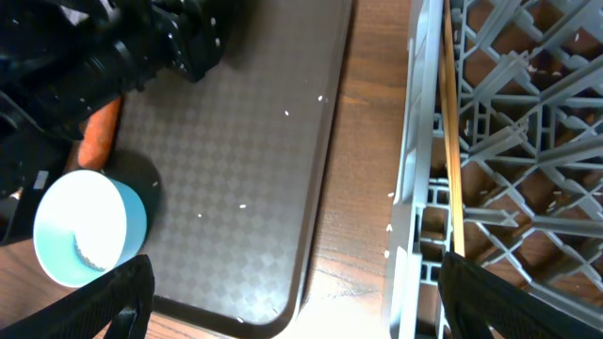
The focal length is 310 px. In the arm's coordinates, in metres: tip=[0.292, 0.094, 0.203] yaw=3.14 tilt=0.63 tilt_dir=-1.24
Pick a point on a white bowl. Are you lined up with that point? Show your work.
White bowl: pixel (85, 226)
Where the gripper would land, going straight down: (350, 237)
Gap right in the image ≈ -0.305 m
Gap up in the image ≈ 0.008 m
Image right, in the arm's axes = (cos(yaw), sin(yaw)) = (cos(3.14), sin(3.14)) = (-1.000, 0.002)
Image up, in the arm's axes = (-sin(yaw), cos(yaw)) = (-0.002, -1.000)
Move = gap right * image right + gap up * image up = -0.305 * (-1.000, 0.002) + 0.008 * (-0.002, -1.000) = (0.305, -0.009) m
New position = tip + move = (0.292, 0.094) + (0.305, -0.009) = (0.597, 0.085) m
Distance to move = sqrt(0.305^2 + (-0.009)^2) = 0.305 m
Lined up (within 0.02 m)? 0.305 >= 0.02, so no
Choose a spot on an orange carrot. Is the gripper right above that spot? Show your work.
Orange carrot: pixel (99, 132)
Where the gripper would land, going straight down: (350, 237)
Gap right in the image ≈ -0.286 m
Gap up in the image ≈ 0.117 m
Image right, in the arm's axes = (cos(yaw), sin(yaw)) = (cos(3.14), sin(3.14)) = (-1.000, 0.002)
Image up, in the arm's axes = (-sin(yaw), cos(yaw)) = (-0.002, -1.000)
Move = gap right * image right + gap up * image up = -0.286 * (-1.000, 0.002) + 0.117 * (-0.002, -1.000) = (0.286, -0.118) m
New position = tip + move = (0.292, 0.094) + (0.286, -0.118) = (0.578, -0.024) m
Distance to move = sqrt(0.286^2 + (-0.118)^2) = 0.309 m
Lined up (within 0.02 m)? 0.309 >= 0.02, so no
